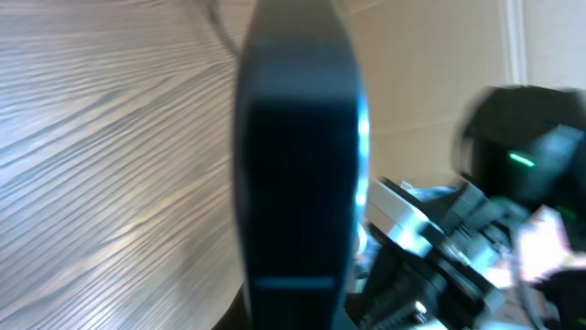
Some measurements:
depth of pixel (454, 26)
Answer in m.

0.775

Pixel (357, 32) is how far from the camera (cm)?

87.2

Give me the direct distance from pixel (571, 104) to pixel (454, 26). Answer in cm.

72.3

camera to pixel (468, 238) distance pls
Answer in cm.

21.2

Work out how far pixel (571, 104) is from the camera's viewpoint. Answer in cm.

18.2

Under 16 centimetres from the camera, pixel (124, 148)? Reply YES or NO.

NO

